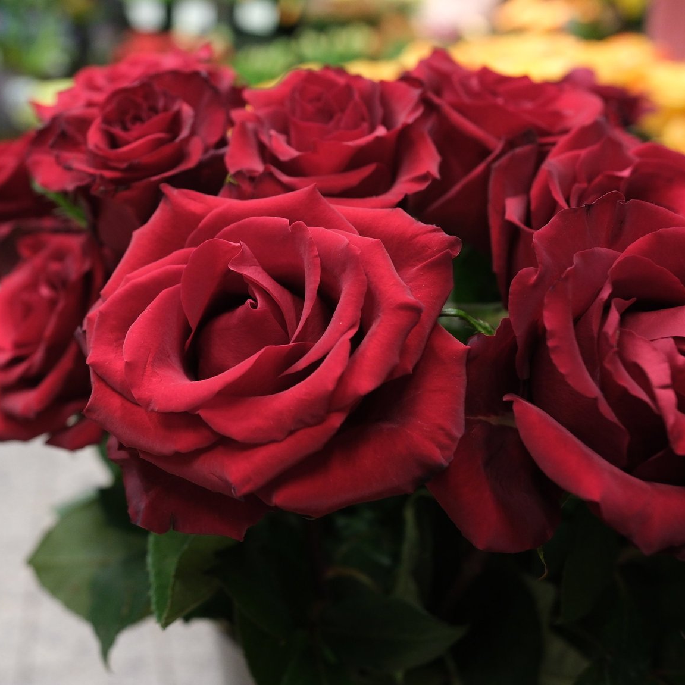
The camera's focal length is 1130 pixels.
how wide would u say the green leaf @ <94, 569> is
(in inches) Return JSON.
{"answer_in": 1.5}

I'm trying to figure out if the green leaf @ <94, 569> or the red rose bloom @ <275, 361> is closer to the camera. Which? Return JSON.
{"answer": "red rose bloom"}

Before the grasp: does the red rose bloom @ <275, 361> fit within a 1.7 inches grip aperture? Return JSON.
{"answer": false}

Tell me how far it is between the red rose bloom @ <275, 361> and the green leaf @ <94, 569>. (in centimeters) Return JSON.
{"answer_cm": 13.9}

